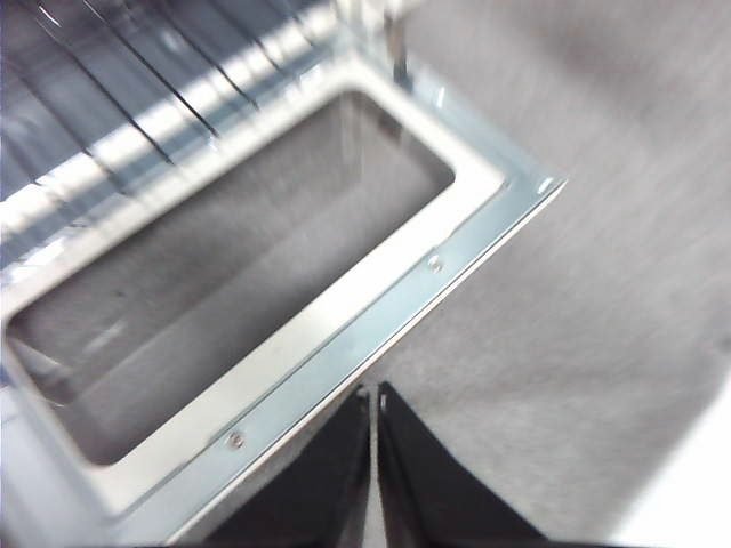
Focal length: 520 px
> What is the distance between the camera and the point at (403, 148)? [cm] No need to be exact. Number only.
32
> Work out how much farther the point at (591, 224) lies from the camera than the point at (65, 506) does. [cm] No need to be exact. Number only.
11
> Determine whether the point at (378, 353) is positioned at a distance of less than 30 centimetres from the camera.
yes
